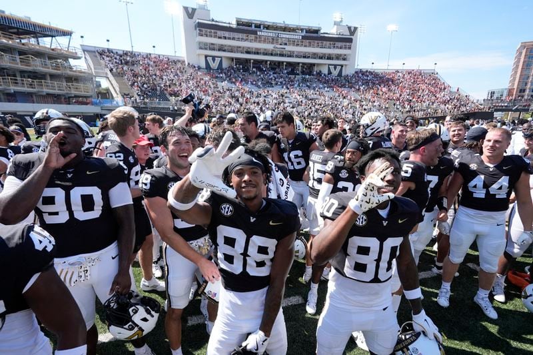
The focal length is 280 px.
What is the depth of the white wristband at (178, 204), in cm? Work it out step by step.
Opposite edges: (168, 193), (193, 206)
True size ≈ 20.5 cm
Apparent size = sqrt((193 - 168)^2 + (206 - 193)^2) = 28 px
Depth = focal length * true size / apparent size = 280 * 20.5 / 28 = 205.0 cm
